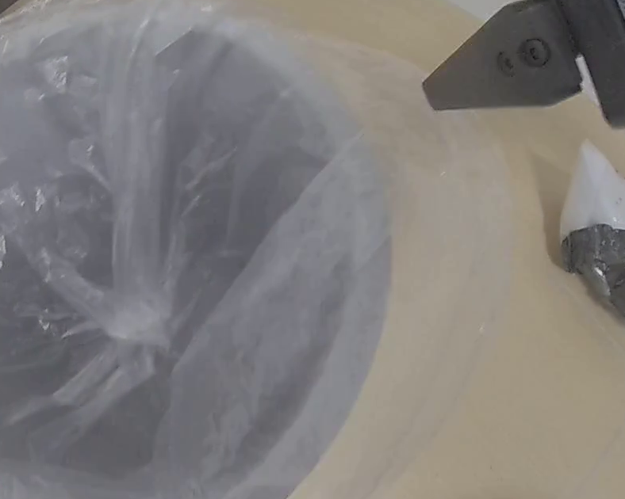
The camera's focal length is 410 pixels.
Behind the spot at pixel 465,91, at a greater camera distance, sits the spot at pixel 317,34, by 366 mm.
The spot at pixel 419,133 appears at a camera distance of 448 mm.
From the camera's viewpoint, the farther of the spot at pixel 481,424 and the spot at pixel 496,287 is the spot at pixel 496,287.
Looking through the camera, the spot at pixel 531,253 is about 399 mm away.
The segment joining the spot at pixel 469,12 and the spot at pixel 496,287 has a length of 392 mm.
